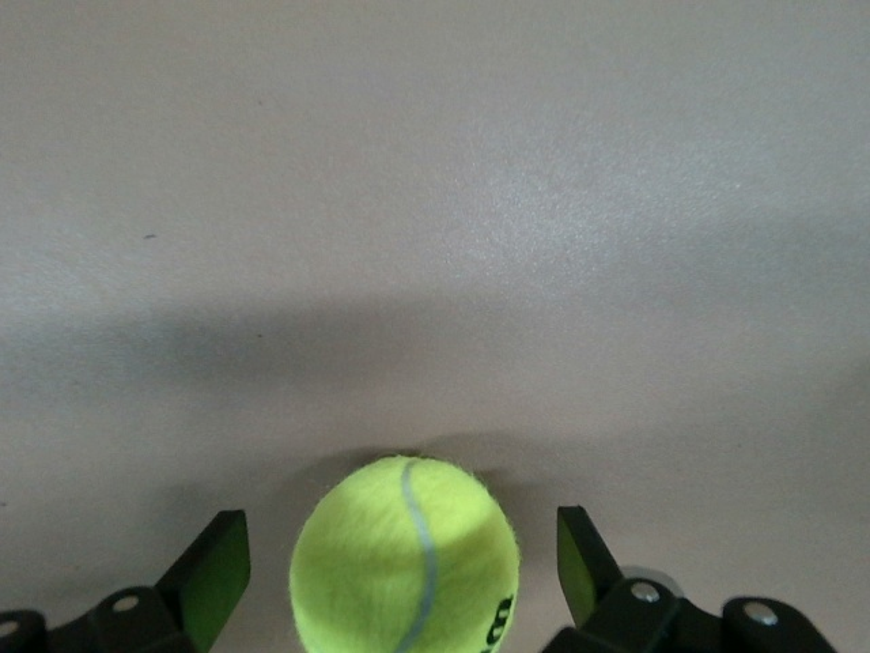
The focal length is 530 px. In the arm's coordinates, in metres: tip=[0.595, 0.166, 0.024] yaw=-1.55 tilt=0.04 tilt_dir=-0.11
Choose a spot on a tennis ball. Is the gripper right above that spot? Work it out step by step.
Tennis ball: at (405, 561)
Spot straight below the gripper: (403, 520)
Error right in the image ≈ 0.002 m
Error up in the image ≈ 0.004 m
Image right, in the arm's axes = (cos(yaw), sin(yaw)) = (cos(-1.55), sin(-1.55)) = (0.021, -1.000)
Image up, in the arm's axes = (-sin(yaw), cos(yaw)) = (1.000, 0.021)
Move = error right × image right + error up × image up = 0.002 × (0.021, -1.000) + 0.004 × (1.000, 0.021) = (0.004, -0.002) m
Goal = tip + move = (0.595, 0.166) + (0.004, -0.002) = (0.599, 0.164) m
Length of the move = √(0.004² + (-0.002)²) = 0.004 m
Lined up (within 0.02 m)? 0.004 < 0.02, so yes
